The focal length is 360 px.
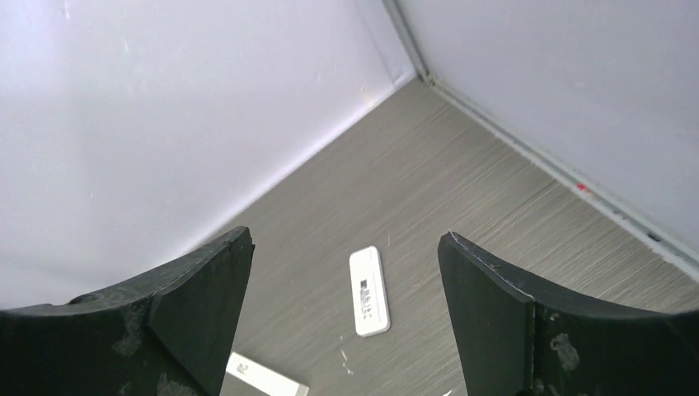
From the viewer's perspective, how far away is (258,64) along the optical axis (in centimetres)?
68.4

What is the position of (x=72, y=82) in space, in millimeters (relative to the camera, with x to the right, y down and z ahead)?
(-474, -199, 600)

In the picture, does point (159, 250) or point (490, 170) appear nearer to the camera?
point (490, 170)

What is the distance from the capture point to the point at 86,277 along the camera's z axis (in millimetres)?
833

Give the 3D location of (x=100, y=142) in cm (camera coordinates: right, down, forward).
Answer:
(-47.7, -10.8, 67.0)

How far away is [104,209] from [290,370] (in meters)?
0.54

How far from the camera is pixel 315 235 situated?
65.7 centimetres

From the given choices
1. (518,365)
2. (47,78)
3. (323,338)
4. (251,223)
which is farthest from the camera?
(251,223)

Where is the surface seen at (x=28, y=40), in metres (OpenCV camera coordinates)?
(-0.503, -0.248, 0.551)

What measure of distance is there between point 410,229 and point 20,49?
672 mm

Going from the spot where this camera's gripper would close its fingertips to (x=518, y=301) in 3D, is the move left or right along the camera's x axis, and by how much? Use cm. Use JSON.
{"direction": "right", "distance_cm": 4.1}

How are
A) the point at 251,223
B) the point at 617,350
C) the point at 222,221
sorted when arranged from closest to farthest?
the point at 617,350, the point at 251,223, the point at 222,221

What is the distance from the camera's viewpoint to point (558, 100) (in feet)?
1.33

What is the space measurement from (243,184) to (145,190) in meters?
0.20

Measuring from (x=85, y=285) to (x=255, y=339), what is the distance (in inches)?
21.31

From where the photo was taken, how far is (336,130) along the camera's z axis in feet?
2.64

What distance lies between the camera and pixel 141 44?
0.60m

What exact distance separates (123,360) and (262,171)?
0.78 meters

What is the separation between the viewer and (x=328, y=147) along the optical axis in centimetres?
78.8

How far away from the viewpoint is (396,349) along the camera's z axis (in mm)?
465

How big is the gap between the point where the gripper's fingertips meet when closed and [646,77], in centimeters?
29.9

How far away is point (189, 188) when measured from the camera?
30.97 inches

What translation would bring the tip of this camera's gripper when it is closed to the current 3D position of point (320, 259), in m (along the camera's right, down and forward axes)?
(-0.051, 0.087, 0.468)

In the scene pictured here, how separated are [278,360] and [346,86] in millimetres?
550

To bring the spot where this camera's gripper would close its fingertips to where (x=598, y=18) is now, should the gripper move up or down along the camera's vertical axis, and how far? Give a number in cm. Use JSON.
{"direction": "up", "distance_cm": 16.4}

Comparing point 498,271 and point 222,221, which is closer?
point 498,271
